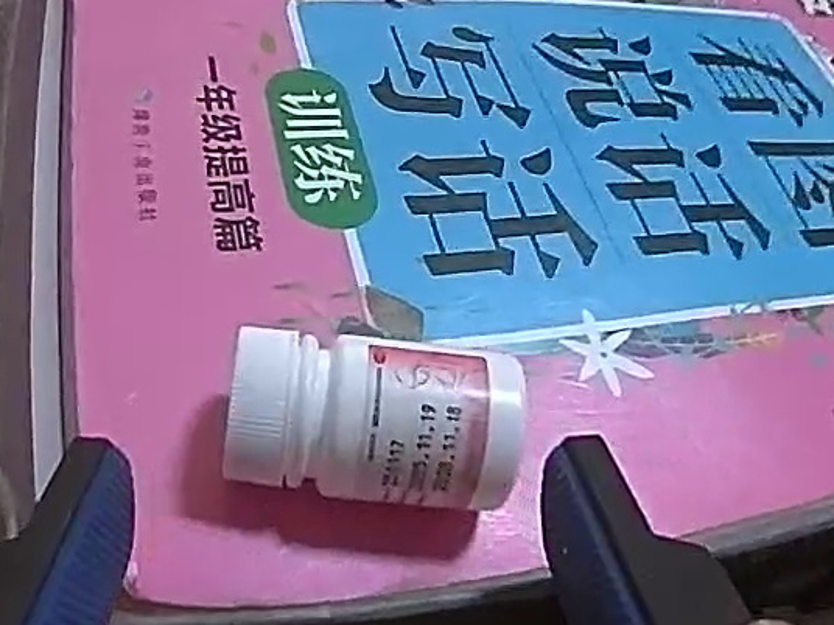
Q1. The white pill bottle near (375,420) wider than 3.8 centimeters?
A1. No.

Q2. Thinking about the white pill bottle near (375,420), would the pink book near (512,137) need to go farther away from the camera or closer to the camera to end up in the same spot?
A2. closer

Q3. right or left: where does the white pill bottle near (375,420) have to go to get to the shallow tray near (770,383)?
A3. right

Q4. Using the pink book near (512,137) as the anchor, say whether the shallow tray near (770,383) is right or left of it in the image.
A4. right

Q5. which way does the shallow tray near (770,383) move in the image to get to the pink book near (512,137), up or down?
A5. up

Q6. To place the pink book near (512,137) at the white pill bottle near (375,420), would a person move it down or up in the picture?
A6. down

